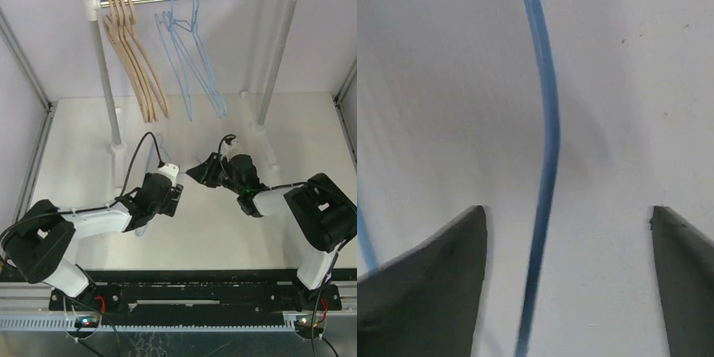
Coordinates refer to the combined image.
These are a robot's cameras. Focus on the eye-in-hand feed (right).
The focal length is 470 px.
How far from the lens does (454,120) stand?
0.180 meters

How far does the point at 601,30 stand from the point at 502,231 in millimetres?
83

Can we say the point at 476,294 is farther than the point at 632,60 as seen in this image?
No

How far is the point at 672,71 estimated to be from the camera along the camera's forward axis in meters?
0.166

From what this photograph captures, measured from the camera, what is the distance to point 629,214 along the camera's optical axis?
0.172 meters

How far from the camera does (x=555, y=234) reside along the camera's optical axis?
0.580 ft

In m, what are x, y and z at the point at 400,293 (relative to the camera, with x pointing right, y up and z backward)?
(-0.023, -0.020, -0.084)

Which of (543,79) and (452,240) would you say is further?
(543,79)

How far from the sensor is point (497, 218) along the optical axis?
0.589 feet

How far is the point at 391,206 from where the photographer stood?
0.609 ft

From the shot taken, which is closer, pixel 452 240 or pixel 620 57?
pixel 452 240

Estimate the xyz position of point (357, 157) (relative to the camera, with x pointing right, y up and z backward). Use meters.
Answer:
(-0.068, 0.008, -0.187)

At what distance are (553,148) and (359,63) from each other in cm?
8.2

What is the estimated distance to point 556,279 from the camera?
0.178 meters

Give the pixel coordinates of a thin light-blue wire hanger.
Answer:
(549, 117)

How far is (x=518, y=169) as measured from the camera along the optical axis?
0.581ft

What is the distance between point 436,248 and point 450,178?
75 mm

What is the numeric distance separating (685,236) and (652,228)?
0.165 ft
